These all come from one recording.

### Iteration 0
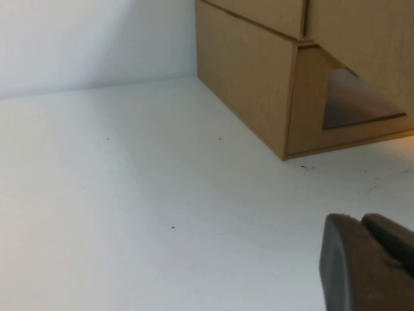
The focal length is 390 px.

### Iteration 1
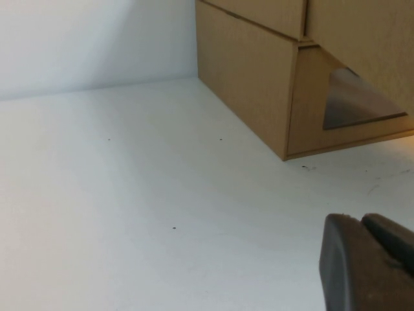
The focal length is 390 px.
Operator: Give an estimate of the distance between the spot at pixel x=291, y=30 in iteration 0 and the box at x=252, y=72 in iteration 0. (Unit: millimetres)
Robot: It comes to 98 millimetres.
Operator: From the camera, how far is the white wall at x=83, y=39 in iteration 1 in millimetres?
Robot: It's roughly 611 millimetres from the lens.
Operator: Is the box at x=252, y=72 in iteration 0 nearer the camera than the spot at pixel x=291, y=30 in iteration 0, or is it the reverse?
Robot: The spot at pixel x=291, y=30 in iteration 0, I think.
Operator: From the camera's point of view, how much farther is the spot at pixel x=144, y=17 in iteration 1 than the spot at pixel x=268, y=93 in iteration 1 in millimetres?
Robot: It's 169 millimetres farther away.
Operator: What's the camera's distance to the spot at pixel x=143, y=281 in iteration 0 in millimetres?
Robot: It's roughly 296 millimetres from the lens.
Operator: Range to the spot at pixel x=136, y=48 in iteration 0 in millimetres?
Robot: Its depth is about 643 millimetres.
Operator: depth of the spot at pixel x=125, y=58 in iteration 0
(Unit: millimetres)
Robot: Roughly 646 millimetres from the viewpoint.
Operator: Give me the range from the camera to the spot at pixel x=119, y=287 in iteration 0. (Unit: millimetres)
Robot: 292 millimetres.
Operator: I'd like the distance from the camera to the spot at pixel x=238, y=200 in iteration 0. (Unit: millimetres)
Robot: Estimated at 383 millimetres.
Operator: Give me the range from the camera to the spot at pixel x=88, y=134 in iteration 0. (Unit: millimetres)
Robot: Depth: 508 millimetres.
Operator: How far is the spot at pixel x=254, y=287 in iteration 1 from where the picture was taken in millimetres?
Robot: Estimated at 291 millimetres.
